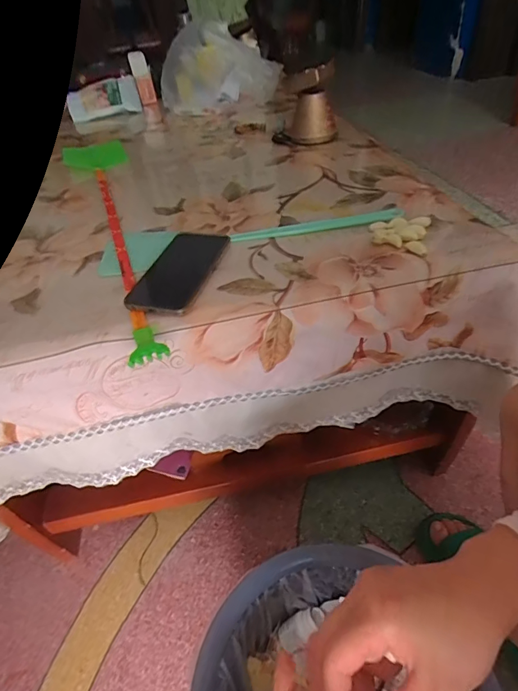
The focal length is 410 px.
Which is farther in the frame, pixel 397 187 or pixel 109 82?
pixel 109 82

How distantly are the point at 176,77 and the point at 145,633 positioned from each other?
1238 mm

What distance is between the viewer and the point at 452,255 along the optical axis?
47.5cm

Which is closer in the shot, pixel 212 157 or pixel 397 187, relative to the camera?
pixel 397 187

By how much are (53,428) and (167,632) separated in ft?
1.27

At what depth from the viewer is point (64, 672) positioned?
0.62 meters

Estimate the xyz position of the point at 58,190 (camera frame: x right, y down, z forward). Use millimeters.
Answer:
(-379, -292, 782)

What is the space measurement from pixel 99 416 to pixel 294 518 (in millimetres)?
427

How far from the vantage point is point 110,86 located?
3.907 feet

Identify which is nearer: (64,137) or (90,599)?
(90,599)

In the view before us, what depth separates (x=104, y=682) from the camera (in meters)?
0.60

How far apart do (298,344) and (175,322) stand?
0.463ft

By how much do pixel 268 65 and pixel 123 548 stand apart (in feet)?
3.71

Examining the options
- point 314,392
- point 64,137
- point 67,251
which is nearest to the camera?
point 314,392

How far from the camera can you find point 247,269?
507 mm

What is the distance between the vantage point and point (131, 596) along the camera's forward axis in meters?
0.69

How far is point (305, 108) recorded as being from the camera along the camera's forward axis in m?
0.80

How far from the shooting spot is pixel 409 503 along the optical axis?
75.6 cm

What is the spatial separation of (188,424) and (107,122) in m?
1.02

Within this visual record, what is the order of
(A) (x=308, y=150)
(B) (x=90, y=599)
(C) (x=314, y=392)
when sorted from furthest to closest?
(A) (x=308, y=150) → (B) (x=90, y=599) → (C) (x=314, y=392)

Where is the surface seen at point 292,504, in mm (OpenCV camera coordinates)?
(63, 298, 775)

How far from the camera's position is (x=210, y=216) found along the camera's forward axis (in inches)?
24.71

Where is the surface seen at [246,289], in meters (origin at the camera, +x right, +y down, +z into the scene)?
(-0.014, -0.064, 0.471)
